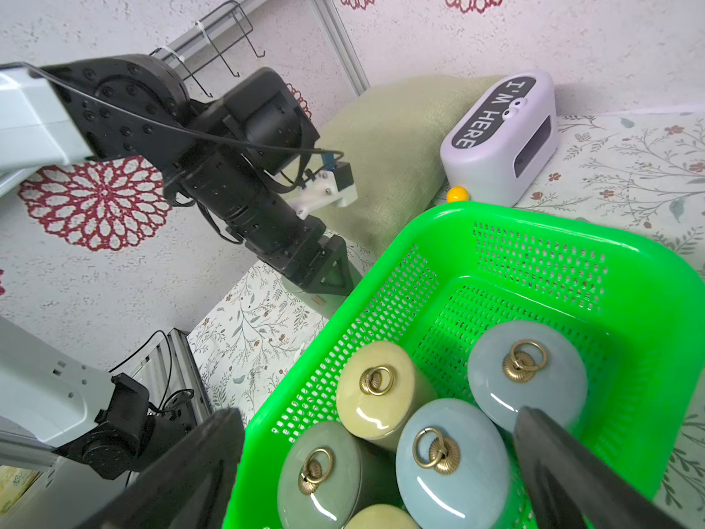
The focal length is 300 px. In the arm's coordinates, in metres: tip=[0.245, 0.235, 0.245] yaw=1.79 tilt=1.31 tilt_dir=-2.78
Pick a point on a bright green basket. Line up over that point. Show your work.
Bright green basket: at (673, 293)
Spot straight below the gripper: (484, 506)
Offset right in the image: about 0.156 m
Offset up in the image: about 0.103 m
Image right, in the arm's axes = (cos(yaw), sin(yaw)) = (cos(1.79), sin(1.79)) = (-0.217, 0.976)
Image up, in the arm's axes = (-sin(yaw), cos(yaw)) = (-0.976, -0.217)
Move = offset right * image right + offset up * image up = 0.156 * (-0.217, 0.976) + 0.103 * (-0.976, -0.217) = (-0.134, 0.130) m
New position = tip + move = (0.245, 0.235) + (-0.134, 0.130) = (0.111, 0.365) m
Distance to move = sqrt((-0.134)^2 + 0.130^2) = 0.187 m
Already lined up (within 0.02 m)? 0.187 >= 0.02, so no
